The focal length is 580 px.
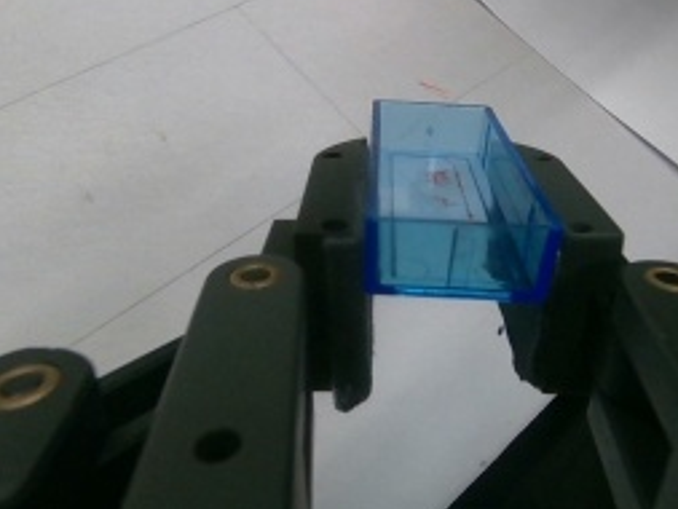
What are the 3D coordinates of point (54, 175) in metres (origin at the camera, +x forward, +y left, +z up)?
(0.206, 0.096, 0.027)

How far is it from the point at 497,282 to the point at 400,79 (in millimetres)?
170

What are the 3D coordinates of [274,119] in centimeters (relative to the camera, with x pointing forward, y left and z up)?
(22.5, 2.4, 5.2)

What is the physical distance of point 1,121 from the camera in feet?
0.699

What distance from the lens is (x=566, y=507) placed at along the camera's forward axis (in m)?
0.172

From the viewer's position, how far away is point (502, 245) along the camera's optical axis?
0.288 ft

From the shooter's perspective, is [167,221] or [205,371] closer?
[205,371]

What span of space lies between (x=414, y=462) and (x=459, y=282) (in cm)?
10.2

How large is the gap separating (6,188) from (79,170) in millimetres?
23

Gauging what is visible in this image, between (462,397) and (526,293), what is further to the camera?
(462,397)

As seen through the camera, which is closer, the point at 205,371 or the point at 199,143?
the point at 205,371

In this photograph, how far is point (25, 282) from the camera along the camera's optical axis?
0.617ft

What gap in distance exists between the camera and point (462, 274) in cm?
8.9

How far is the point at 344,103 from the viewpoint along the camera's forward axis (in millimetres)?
232

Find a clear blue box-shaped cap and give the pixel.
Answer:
(454, 207)

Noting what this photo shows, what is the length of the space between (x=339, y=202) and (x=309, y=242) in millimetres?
12

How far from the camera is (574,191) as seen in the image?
3.87 inches

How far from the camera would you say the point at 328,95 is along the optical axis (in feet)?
0.763
